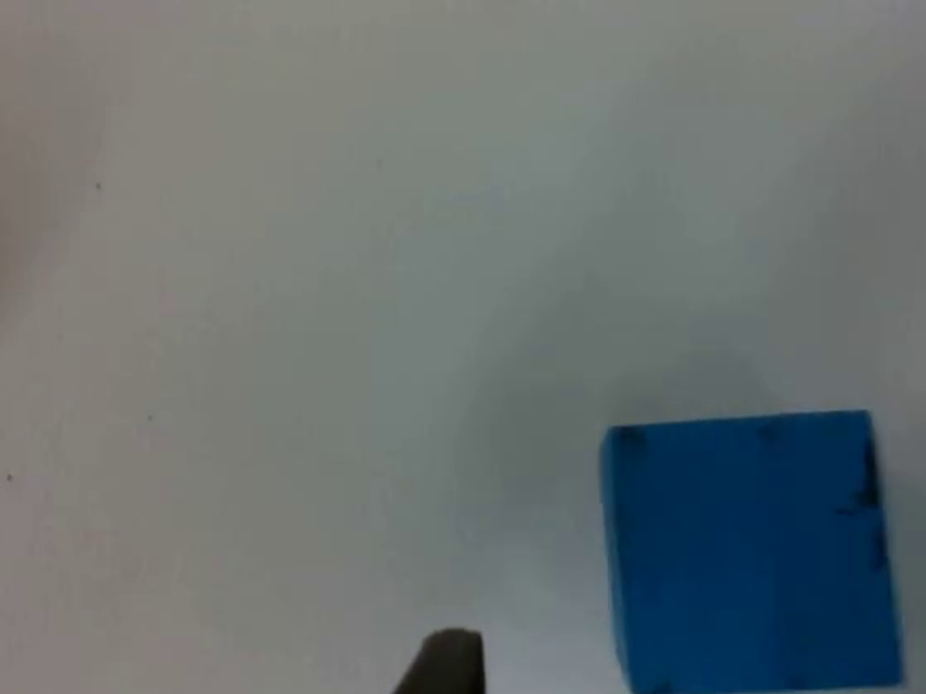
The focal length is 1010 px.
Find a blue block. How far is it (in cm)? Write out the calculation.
Location: (752, 587)
Endpoints: (741, 419), (760, 690)
Apparent size = √((760 − 741)² + (690 − 419)²) = 272 px
Real size ≈ 4.9 cm
Distance from the camera = focal length × real size / apparent size = 1010 × 4.9 / 272 = 18.2 cm
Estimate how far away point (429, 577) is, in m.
0.234
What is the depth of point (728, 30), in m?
0.250
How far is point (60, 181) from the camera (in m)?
0.247
